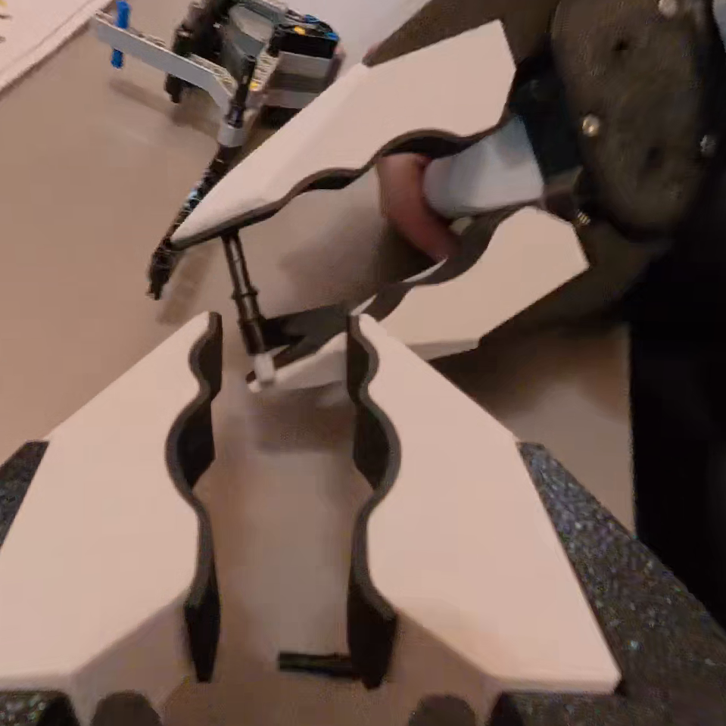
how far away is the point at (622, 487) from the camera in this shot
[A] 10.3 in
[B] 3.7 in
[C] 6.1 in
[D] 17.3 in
A
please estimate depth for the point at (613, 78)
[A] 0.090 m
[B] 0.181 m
B
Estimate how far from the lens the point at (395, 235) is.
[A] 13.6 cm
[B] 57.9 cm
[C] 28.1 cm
C
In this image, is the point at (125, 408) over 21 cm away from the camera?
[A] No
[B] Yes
A
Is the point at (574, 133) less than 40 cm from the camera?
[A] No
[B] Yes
B
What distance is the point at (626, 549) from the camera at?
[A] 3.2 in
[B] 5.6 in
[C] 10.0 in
A
